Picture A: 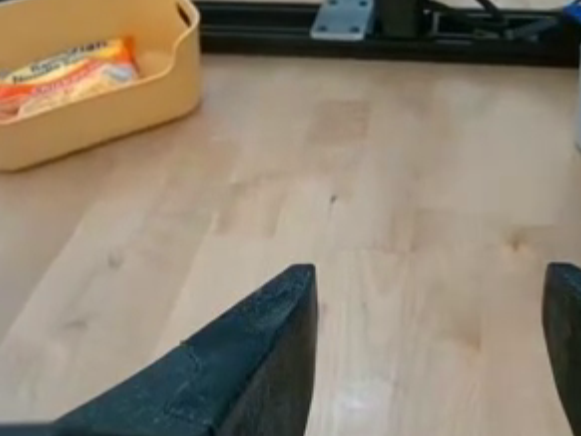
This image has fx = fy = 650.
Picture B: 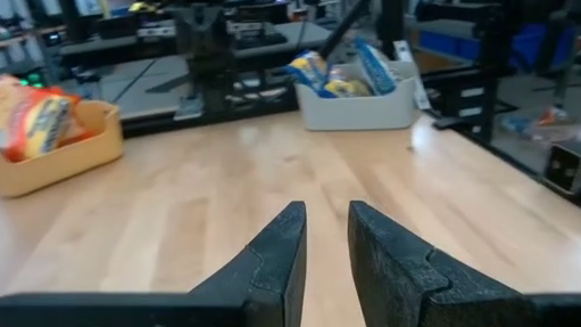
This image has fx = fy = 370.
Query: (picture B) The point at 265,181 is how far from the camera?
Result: ~48 cm
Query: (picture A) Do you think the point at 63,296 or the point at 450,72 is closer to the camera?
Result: The point at 63,296
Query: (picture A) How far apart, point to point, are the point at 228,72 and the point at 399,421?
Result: ~37 cm
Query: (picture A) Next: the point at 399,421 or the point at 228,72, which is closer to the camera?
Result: The point at 399,421
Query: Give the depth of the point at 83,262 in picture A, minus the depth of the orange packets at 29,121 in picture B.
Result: -9 cm
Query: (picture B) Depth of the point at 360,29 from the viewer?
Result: ~71 cm
